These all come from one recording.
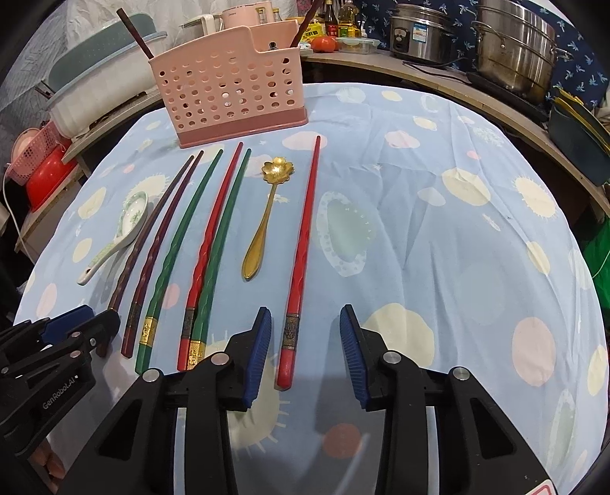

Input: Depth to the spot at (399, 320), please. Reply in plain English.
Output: The spot at (399, 320) sits about 4.7 inches away.
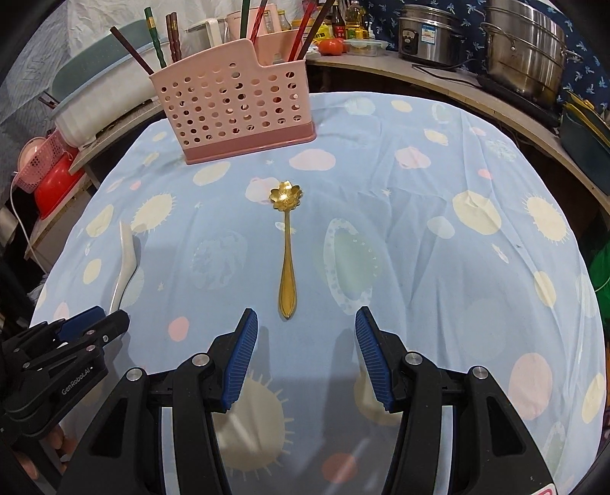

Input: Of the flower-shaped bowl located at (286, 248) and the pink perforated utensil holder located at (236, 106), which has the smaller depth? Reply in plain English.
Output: The flower-shaped bowl, by the look of it.
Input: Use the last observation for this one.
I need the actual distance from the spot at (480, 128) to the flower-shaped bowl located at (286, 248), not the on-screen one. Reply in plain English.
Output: Roughly 14.0 inches in a straight line.
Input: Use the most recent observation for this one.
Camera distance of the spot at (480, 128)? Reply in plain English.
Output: 10.0 inches from the camera.
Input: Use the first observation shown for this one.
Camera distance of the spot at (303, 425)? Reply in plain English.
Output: Estimated at 3.7 inches.
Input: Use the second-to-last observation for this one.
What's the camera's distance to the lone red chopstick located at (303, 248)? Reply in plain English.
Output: Maybe 6.0 inches.
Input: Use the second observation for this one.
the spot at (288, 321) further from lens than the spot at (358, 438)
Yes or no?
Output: yes
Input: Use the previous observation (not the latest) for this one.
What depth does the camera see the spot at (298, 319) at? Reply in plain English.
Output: It's roughly 4.9 inches from the lens.
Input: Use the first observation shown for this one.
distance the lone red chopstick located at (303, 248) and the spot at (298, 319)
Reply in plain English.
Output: Around 1.9 inches.
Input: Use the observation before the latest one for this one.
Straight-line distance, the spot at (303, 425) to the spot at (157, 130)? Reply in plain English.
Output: My estimate is 19.1 inches.
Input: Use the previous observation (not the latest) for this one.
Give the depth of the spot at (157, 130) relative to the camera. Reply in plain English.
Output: Roughly 13.1 inches.
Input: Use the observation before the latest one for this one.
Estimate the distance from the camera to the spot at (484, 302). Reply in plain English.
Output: Its depth is about 4.6 inches.
